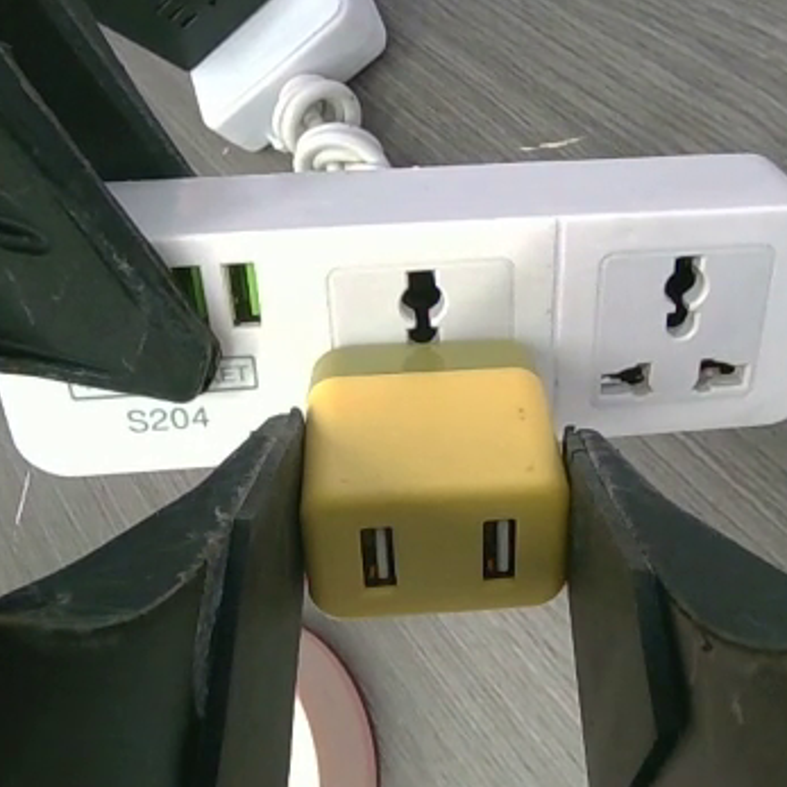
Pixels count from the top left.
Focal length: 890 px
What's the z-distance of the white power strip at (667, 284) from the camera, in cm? 16.4 centimeters
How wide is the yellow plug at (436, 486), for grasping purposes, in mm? 38 millimeters
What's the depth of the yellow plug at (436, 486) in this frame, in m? 0.128 meters
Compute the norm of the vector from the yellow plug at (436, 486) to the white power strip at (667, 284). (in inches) 2.5 inches
